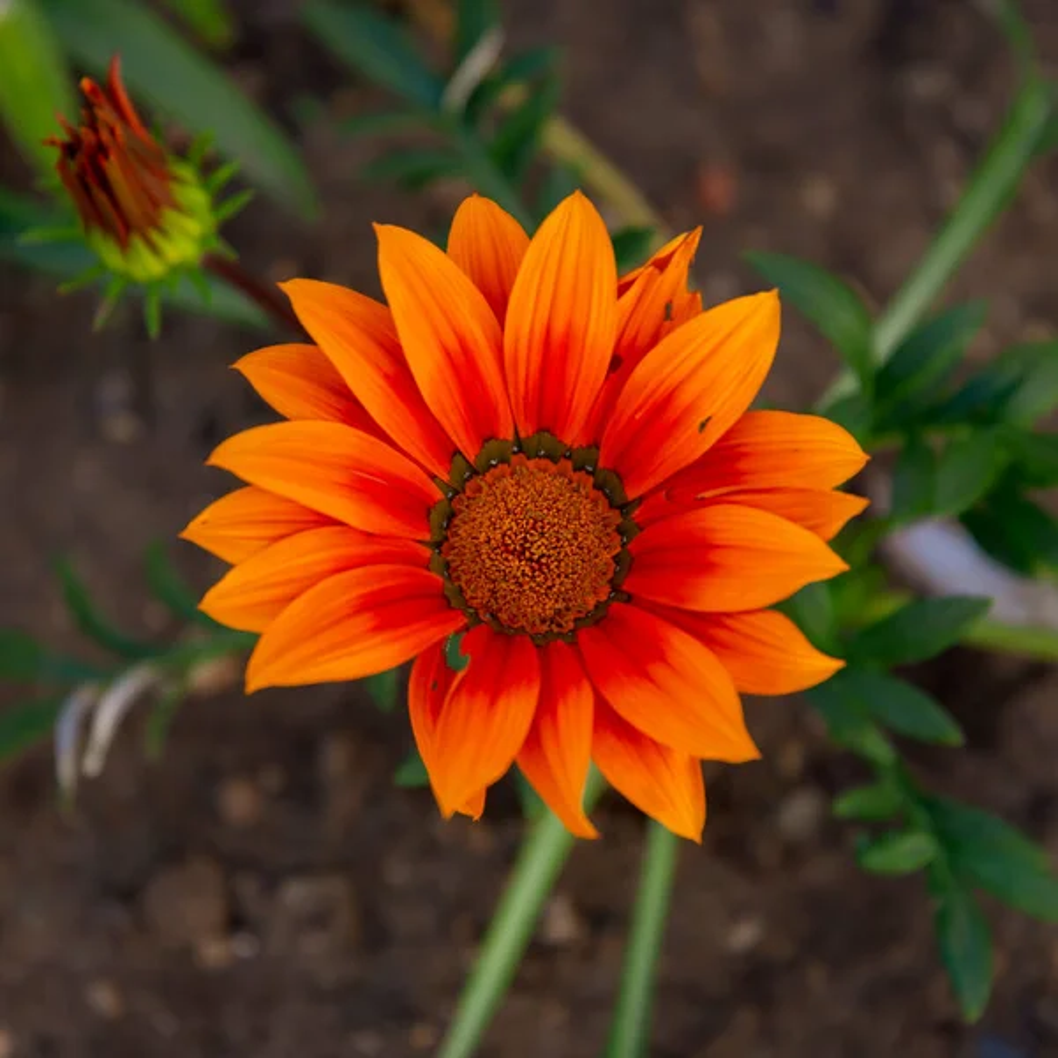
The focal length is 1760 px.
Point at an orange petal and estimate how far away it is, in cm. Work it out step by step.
Location: (561, 321)
Edges: (547, 429), (579, 193)
Apparent size = √((579 - 547)² + (429 - 193)²) = 238 px
True size ≈ 2.6 cm
Distance = focal length × true size / apparent size = 1760 × 2.6 / 238 = 19.2 cm
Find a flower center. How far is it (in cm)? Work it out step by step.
Location: (533, 545)
Edges: (476, 476), (593, 618)
Apparent size = √((593 - 476)² + (618 - 476)²) = 184 px
True size ≈ 2.1 cm
Distance = focal length × true size / apparent size = 1760 × 2.1 / 184 = 20.1 cm
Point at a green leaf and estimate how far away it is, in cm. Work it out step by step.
Location: (917, 630)
Edges: (852, 655), (988, 603)
Apparent size = √((988 - 852)² + (655 - 603)²) = 146 px
True size ≈ 1.9 cm
Distance = focal length × true size / apparent size = 1760 × 1.9 / 146 = 22.9 cm
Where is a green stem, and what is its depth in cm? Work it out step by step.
Location: (967, 216)
Edges: (879, 360), (1048, 92)
Apparent size = √((1048 - 879)² + (360 - 92)²) = 317 px
True size ≈ 5.1 cm
Distance = focal length × true size / apparent size = 1760 × 5.1 / 317 = 28.3 cm
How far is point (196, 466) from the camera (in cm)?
36.5
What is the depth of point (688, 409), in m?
0.193
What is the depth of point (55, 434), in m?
0.371
